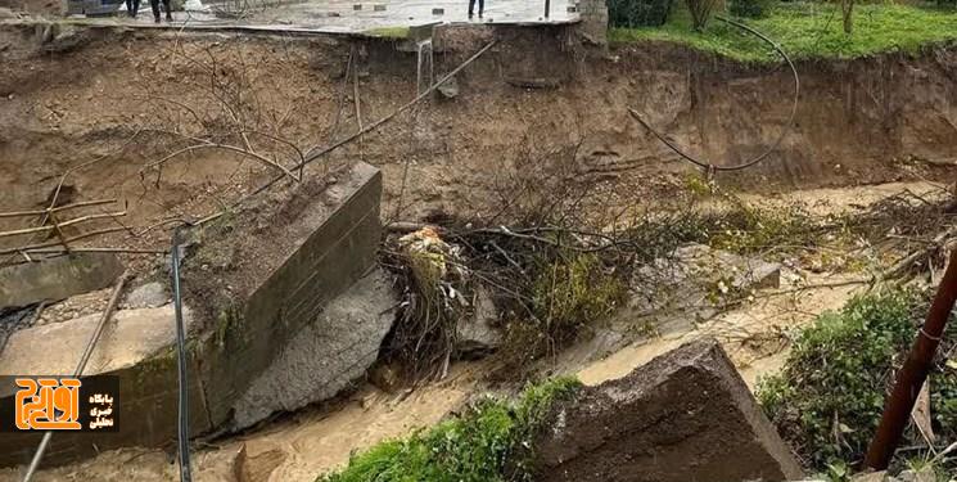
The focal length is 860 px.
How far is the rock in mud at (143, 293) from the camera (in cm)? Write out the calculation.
Edge pixels: (122, 305), (169, 294)
Actual span ≈ 38.3 cm
Apparent span = √((169 - 122)² + (305 - 294)²) = 48 px
Distance from the camera = focal length × actual span / apparent span = 860 × 38.3 / 48 = 686.2 cm
